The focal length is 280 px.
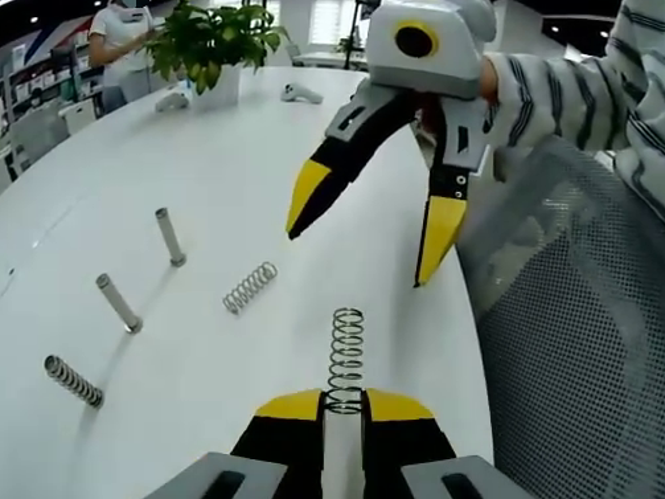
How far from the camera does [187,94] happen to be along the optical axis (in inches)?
29.76

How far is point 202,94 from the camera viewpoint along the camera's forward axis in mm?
613

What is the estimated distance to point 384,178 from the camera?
0.39 m

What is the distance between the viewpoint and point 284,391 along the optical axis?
0.17m

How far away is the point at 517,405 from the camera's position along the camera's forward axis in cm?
16.5

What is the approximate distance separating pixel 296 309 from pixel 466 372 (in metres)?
0.14

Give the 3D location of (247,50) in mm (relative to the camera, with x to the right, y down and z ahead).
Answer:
(-232, -528, 585)

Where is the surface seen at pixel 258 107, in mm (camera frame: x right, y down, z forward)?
(-202, -381, 668)

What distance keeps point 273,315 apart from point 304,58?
3672 mm

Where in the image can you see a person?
(124, 32)

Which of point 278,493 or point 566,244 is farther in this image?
point 566,244

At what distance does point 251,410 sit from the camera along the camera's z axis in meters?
0.15

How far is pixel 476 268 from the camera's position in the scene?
0.28 m

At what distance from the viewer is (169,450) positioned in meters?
0.12

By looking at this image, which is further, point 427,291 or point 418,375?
point 427,291

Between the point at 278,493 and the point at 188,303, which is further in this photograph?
the point at 188,303

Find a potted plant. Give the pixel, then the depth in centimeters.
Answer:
[210, 45], 50.9 centimeters

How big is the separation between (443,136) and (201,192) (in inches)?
11.84

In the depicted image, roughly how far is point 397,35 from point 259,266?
200 millimetres
